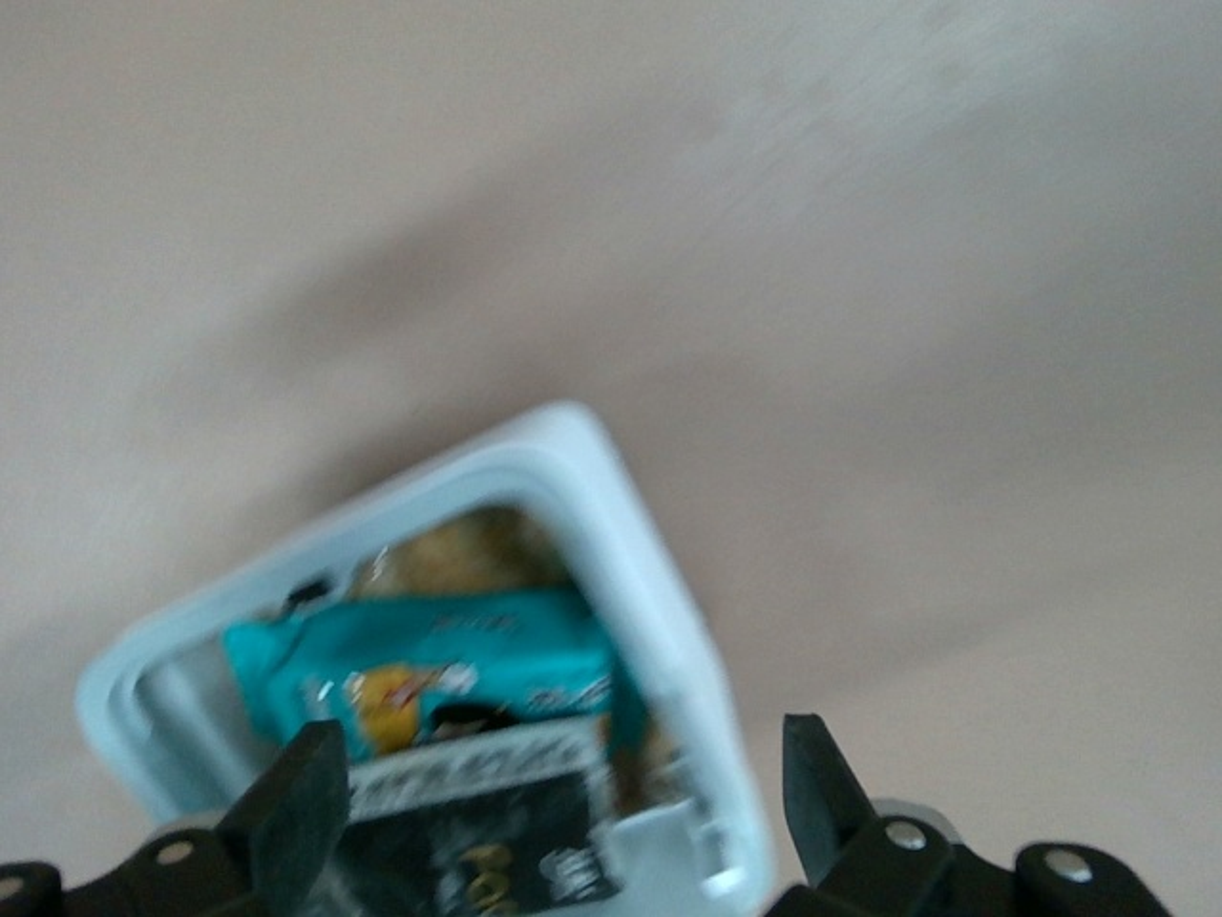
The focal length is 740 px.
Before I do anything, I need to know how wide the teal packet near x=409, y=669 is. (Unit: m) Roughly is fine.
0.04 meters

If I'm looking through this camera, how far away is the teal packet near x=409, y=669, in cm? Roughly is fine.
20 centimeters

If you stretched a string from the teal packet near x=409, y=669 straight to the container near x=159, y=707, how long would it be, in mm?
78 millimeters

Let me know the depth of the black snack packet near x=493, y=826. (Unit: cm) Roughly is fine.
19 centimeters

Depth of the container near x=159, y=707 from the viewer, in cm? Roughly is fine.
21 centimeters

